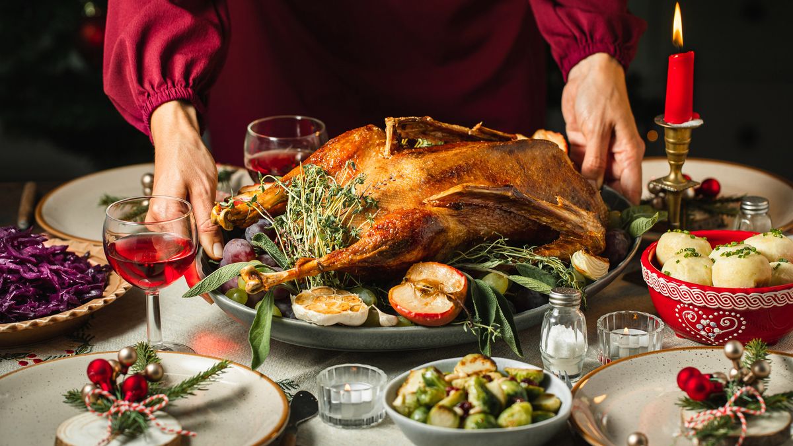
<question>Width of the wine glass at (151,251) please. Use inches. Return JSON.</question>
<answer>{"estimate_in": 3.2}</answer>
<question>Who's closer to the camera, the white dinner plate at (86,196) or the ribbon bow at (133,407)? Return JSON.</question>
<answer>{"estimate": "ribbon bow"}</answer>
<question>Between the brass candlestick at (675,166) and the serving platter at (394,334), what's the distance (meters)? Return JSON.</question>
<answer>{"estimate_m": 0.431}</answer>
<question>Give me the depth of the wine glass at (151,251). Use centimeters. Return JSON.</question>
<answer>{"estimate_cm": 106.7}</answer>
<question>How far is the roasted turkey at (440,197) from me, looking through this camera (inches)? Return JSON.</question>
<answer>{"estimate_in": 45.6}</answer>
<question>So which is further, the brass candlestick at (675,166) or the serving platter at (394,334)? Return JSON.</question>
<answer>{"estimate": "brass candlestick"}</answer>
